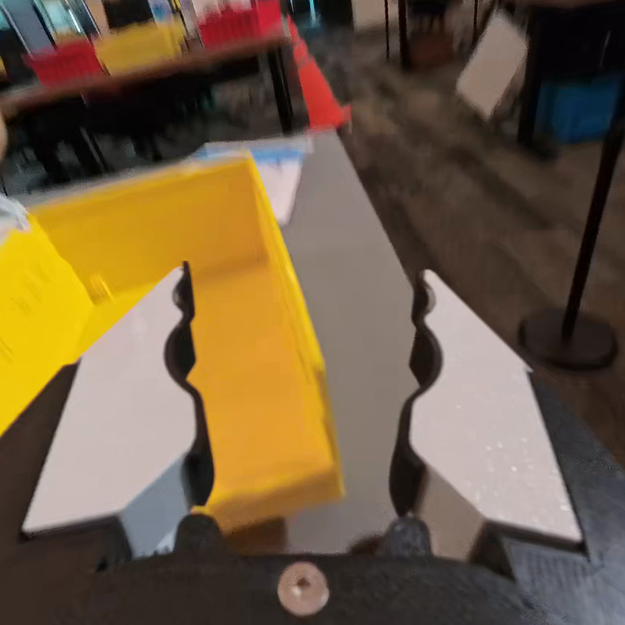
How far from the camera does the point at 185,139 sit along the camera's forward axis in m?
3.480

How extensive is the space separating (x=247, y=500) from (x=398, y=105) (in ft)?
11.714

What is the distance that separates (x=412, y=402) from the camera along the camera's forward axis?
8.2 centimetres

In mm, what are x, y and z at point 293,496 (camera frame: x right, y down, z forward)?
(-9, 86, 197)

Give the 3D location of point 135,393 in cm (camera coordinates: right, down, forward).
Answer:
(-3.5, 1.6, 8.1)

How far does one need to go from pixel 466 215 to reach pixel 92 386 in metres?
1.918

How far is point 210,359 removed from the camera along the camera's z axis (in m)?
0.329

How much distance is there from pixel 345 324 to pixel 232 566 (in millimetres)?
286

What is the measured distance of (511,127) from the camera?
95.24 inches

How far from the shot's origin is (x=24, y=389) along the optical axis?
0.955 ft

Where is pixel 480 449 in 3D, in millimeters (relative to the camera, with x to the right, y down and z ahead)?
(29, 23, 72)

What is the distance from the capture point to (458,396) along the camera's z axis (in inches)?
3.25

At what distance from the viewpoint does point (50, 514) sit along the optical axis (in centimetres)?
6.1

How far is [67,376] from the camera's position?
85 mm

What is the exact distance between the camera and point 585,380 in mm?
1102
